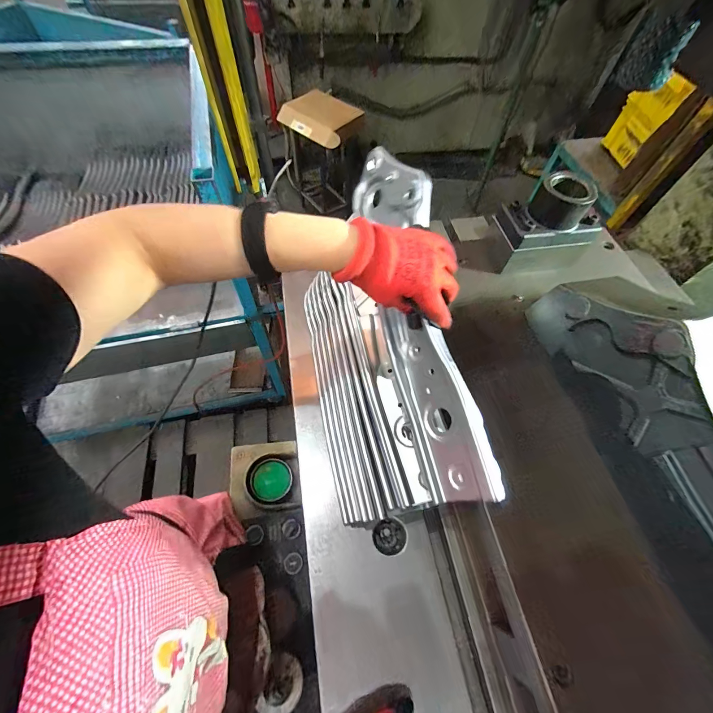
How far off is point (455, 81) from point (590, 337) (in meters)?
2.456

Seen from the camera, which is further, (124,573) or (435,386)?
(435,386)

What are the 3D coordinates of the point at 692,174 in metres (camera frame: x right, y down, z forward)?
(0.653, -0.354, 0.624)

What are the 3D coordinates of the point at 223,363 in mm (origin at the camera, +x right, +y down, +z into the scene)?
(-619, 32, 1499)

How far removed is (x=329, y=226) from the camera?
298 mm

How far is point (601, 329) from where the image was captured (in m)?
0.367

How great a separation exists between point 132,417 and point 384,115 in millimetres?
2450

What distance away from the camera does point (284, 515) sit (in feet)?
1.836

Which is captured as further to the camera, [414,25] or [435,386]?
[414,25]

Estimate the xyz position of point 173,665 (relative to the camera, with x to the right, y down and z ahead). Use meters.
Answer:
(-0.124, 0.210, 0.218)

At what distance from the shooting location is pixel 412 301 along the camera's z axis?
31.5 cm

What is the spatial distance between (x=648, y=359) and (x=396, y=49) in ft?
7.931

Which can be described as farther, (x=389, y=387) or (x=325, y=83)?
(x=325, y=83)

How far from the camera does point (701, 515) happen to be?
286mm

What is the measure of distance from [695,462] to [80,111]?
1543mm

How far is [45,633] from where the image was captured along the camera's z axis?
6.13 inches

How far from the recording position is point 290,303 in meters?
1.139

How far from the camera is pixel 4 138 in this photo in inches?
38.46

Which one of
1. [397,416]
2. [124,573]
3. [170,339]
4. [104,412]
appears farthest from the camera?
[104,412]

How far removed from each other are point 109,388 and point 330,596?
1.469 metres

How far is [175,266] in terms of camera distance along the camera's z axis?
311 mm

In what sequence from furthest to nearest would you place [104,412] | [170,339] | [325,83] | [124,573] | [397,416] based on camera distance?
[325,83], [104,412], [170,339], [397,416], [124,573]

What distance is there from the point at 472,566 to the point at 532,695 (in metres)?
0.119
